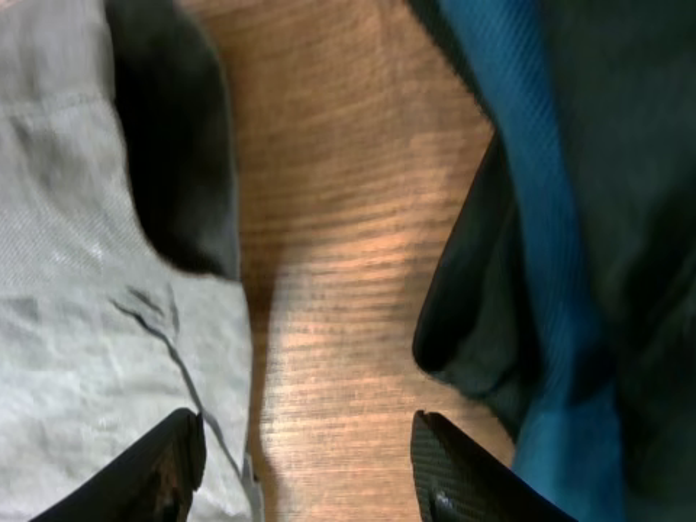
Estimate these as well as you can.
<question>What depth would a depth sensor at the camera report for the dark-blue garment at pixel (544, 216)?
A: 50 mm B: 278 mm C: 157 mm D: 88 mm</question>
<answer>D: 88 mm</answer>
<question>Depth to the spot at pixel (615, 196), please.
A: 12 mm B: 23 mm C: 42 mm D: 78 mm</question>
<answer>D: 78 mm</answer>
<question>For my depth test, please say which of the spot at pixel (241, 427) and the spot at pixel (321, 155) is the farther object.
A: the spot at pixel (321, 155) B: the spot at pixel (241, 427)</question>
<answer>B: the spot at pixel (241, 427)</answer>
<question>What's the range from the camera to the spot at pixel (342, 186)?
A: 109 mm B: 51 mm</question>
<answer>A: 109 mm</answer>
<question>Check whether the distance from the camera to the spot at pixel (68, 115) exceeds 300 mm.
A: No B: Yes</question>
<answer>A: No</answer>
<question>Tell me the distance from the viewpoint to the spot at pixel (303, 58).
A: 65 mm B: 101 mm C: 27 mm D: 42 mm</question>
<answer>B: 101 mm</answer>
<question>what depth is the spot at pixel (474, 168) at
A: 205 mm B: 105 mm</question>
<answer>B: 105 mm</answer>
<question>need distance the spot at pixel (342, 186) to the dark-blue garment at pixel (544, 216)
A: 79 mm B: 268 mm C: 146 mm D: 43 mm</question>
<answer>D: 43 mm</answer>
